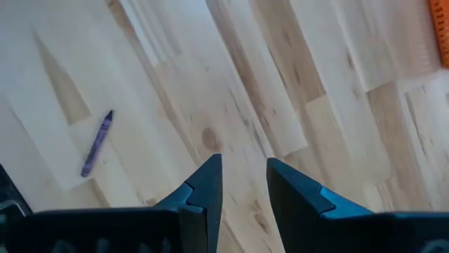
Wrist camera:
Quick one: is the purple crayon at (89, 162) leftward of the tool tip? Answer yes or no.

yes

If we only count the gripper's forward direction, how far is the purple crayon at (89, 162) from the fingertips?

~0.153 m

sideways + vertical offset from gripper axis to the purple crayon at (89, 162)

0.184 m left / 0.085 m down

